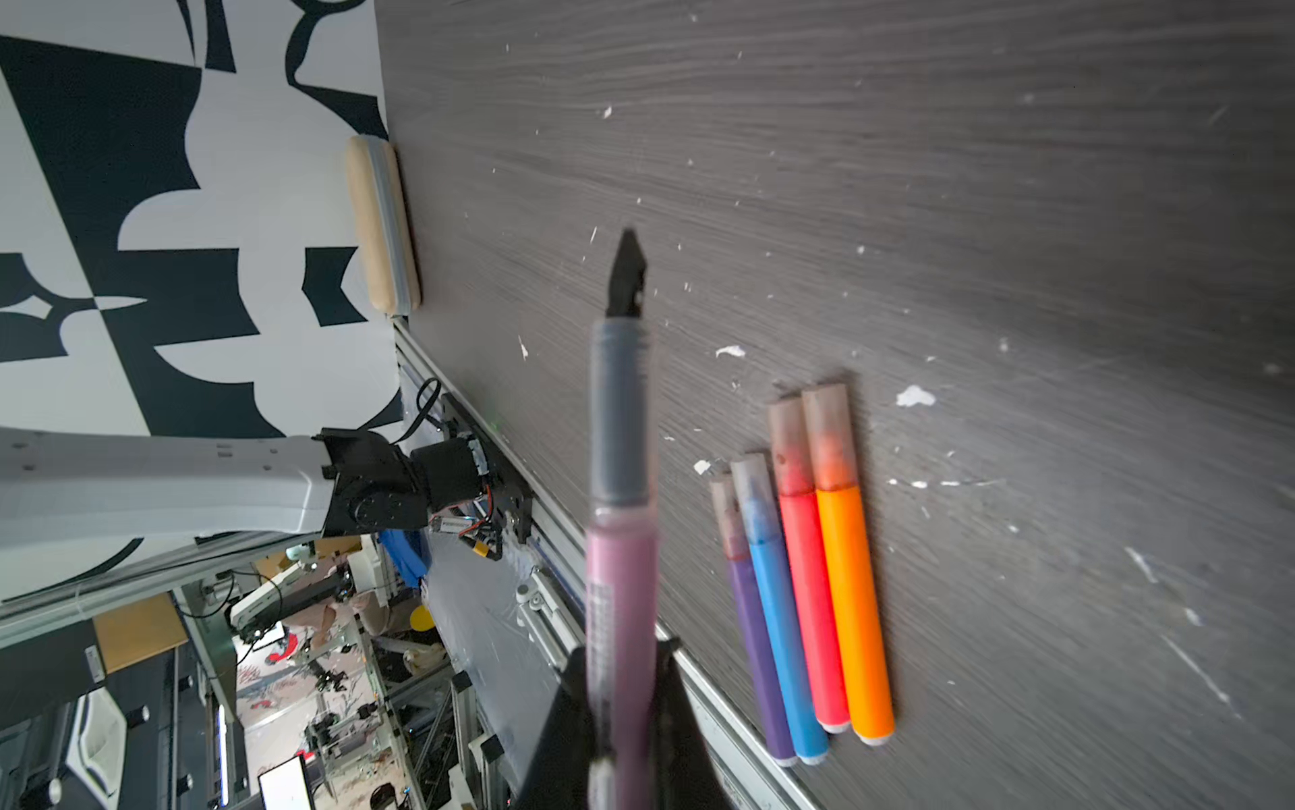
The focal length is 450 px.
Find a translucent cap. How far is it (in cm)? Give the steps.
Location: (825, 400)
Endpoints: (823, 386), (837, 489)
Span in pixels = sqrt((837 - 823)^2 + (489 - 386)^2) = 104 px
Actual span ≈ 3.6 cm
Distance = focal length * actual span / span in pixels = 450 * 3.6 / 104 = 15.6 cm
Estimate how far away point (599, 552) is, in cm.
7.0
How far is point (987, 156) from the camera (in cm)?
12.4
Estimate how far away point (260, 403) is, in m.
0.61
